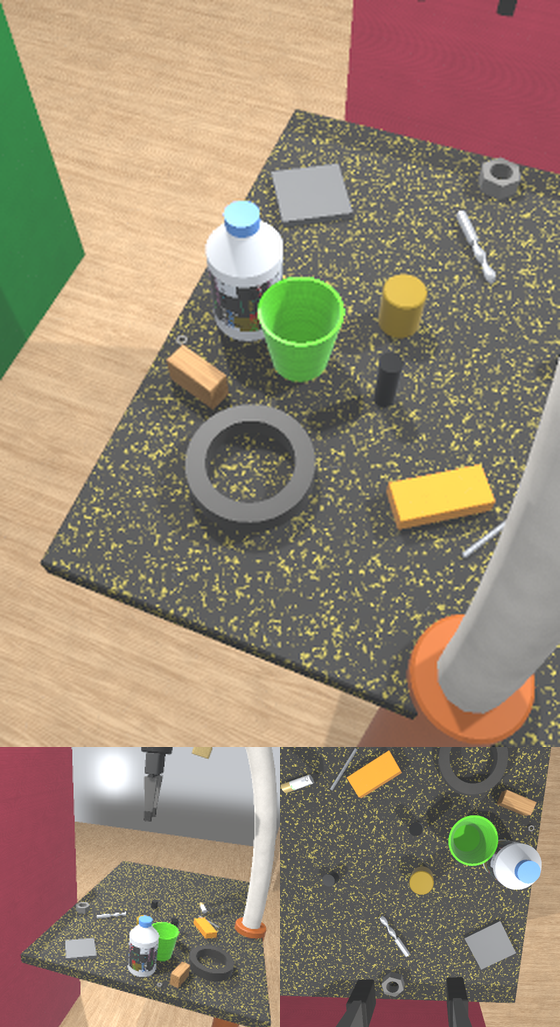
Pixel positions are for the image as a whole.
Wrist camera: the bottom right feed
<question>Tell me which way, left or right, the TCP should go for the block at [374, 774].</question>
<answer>left</answer>
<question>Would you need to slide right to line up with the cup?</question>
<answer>yes</answer>
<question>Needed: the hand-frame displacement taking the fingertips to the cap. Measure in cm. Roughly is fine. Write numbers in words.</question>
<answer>left: sixteen centimetres, then up: one centimetre, then forward: thirty-one centimetres</answer>
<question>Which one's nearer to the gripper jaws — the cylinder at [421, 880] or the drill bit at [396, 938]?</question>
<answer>the cylinder</answer>
